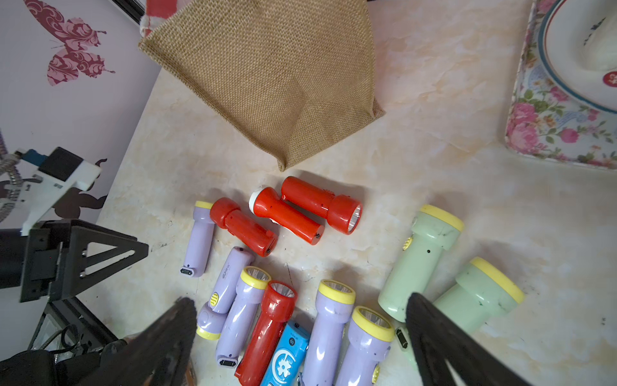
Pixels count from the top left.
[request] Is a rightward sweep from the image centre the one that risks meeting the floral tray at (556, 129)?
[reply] yes
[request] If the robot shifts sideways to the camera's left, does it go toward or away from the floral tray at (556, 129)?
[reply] away from
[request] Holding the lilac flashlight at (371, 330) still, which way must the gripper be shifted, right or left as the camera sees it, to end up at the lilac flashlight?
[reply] right
